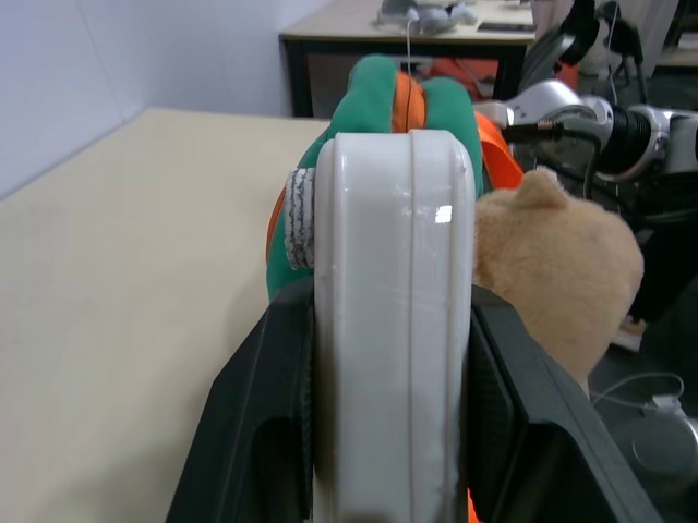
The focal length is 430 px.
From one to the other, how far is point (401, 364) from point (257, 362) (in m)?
0.022

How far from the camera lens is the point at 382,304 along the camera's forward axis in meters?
0.068

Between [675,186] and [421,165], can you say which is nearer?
[421,165]

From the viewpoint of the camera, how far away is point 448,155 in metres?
0.072

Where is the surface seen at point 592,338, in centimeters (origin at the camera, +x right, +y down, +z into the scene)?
(8.0, 2.5, 14.0)

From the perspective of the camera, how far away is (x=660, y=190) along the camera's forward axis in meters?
0.359

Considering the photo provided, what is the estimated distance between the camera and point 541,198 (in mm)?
143

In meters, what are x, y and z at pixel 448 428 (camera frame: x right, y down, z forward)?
(0.016, 0.026, 0.067)

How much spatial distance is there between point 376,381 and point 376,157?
37mm

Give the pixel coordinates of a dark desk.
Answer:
(435, 49)

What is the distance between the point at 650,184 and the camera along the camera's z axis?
35.9cm

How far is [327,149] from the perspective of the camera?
75 millimetres

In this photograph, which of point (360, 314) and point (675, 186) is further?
point (675, 186)

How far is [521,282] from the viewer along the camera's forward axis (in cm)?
14.2

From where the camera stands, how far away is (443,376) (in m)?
0.068

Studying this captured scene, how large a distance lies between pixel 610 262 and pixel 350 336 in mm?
114

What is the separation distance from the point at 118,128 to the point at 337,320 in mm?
798

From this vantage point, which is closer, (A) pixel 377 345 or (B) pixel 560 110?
(A) pixel 377 345
